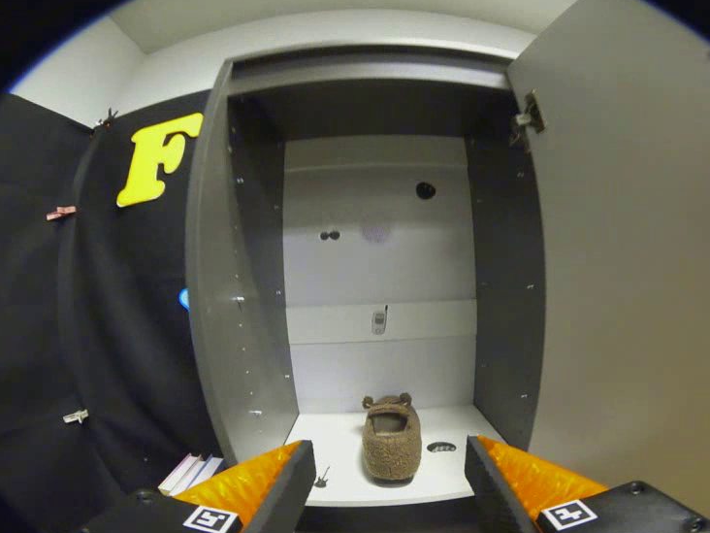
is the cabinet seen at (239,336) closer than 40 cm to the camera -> Yep.
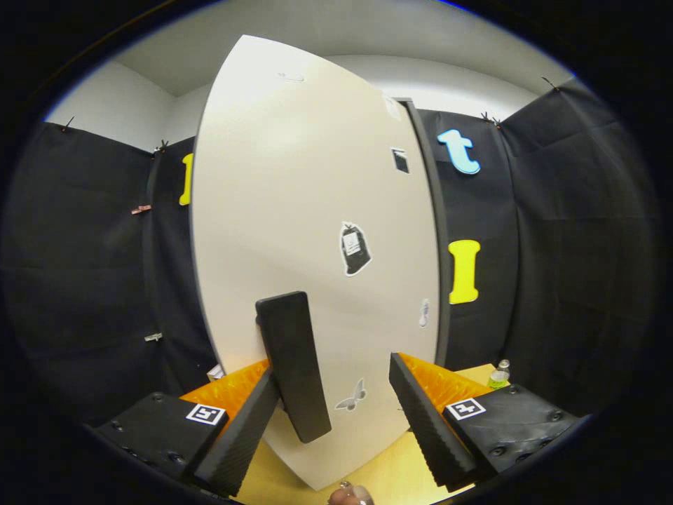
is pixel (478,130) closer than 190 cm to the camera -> Yep.
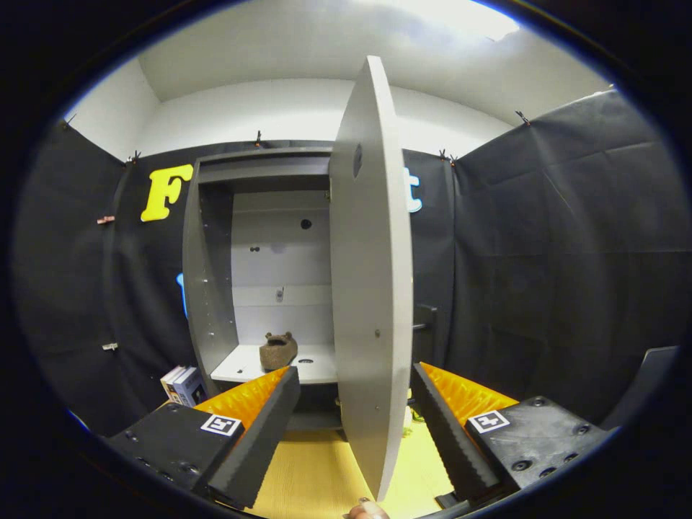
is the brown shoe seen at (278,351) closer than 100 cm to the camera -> Yep.
